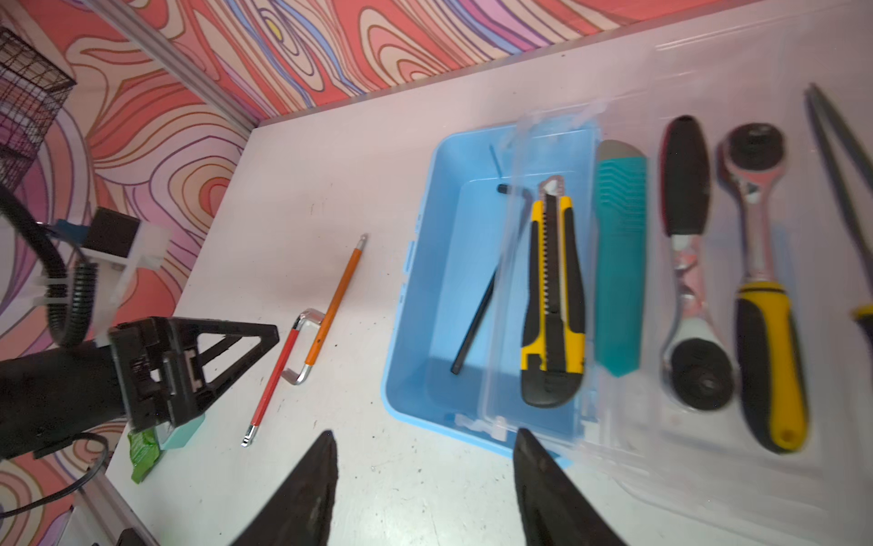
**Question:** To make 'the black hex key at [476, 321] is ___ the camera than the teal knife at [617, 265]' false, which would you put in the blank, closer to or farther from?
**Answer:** closer to

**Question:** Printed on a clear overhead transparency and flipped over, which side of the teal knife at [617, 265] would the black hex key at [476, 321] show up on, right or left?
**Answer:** right

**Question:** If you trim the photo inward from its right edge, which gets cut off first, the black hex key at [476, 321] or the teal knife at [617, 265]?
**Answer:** the teal knife

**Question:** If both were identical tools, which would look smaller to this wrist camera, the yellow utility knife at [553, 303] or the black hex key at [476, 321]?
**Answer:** the black hex key

